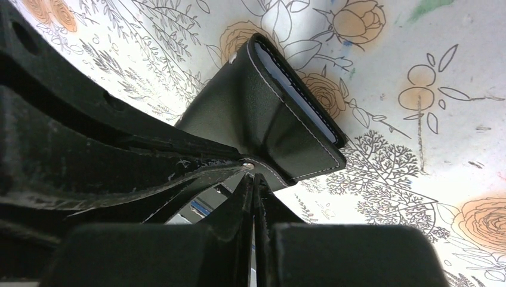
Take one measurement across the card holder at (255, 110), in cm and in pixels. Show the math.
Real size ≈ 8.0 cm
Opposite edges: (214, 76), (322, 174)
Size in the image = √((322 − 214)² + (174 − 76)²) = 146 px
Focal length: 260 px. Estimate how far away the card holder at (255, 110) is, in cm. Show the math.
Depth = focal length × real size ÷ size in the image = 260 × 8.0 ÷ 146 = 14.2 cm
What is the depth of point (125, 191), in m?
0.074
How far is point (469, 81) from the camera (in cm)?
9.2
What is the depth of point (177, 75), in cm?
17.6
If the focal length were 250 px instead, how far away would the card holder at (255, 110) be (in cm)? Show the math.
Depth = focal length × real size ÷ size in the image = 250 × 8.0 ÷ 146 = 13.7 cm
